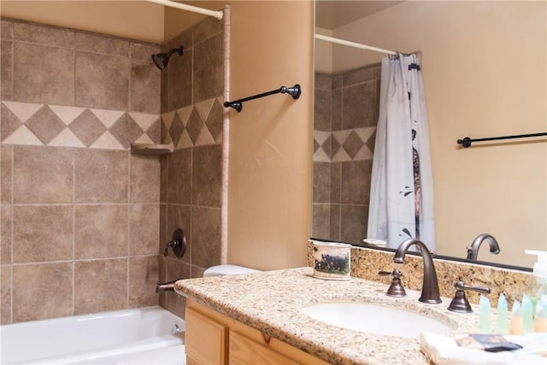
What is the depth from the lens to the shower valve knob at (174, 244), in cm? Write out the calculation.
Edges: (178, 227), (178, 258)
Actual size across the view ≈ 17.3 cm
Apparent size = 258 − 227 = 31 px
Focal length ≈ 470 px
Distance = focal length × actual size / apparent size = 470 × 17.3 / 31 = 262.3 cm
